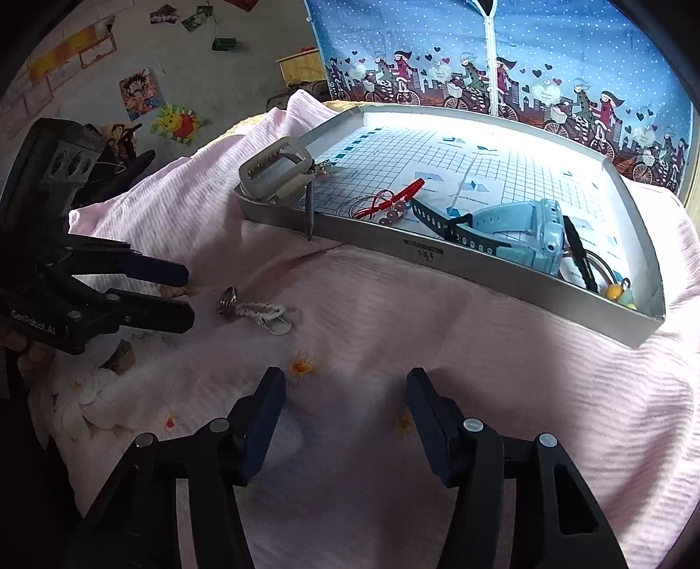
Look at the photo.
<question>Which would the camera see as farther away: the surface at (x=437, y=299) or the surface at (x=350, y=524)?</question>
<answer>the surface at (x=437, y=299)</answer>
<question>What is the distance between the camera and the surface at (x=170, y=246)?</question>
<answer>20.9 centimeters</answer>
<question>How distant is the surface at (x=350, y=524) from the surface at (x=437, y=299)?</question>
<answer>11.9 centimeters</answer>
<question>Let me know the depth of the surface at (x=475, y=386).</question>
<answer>11.0 centimeters</answer>
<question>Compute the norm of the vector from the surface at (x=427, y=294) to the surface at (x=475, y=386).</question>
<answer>5.8 centimeters</answer>
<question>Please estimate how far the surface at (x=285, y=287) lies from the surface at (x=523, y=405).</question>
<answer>14.9 centimeters</answer>
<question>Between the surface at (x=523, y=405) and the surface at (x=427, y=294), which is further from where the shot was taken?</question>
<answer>the surface at (x=427, y=294)</answer>
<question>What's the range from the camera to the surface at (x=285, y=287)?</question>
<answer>16.6 centimeters</answer>
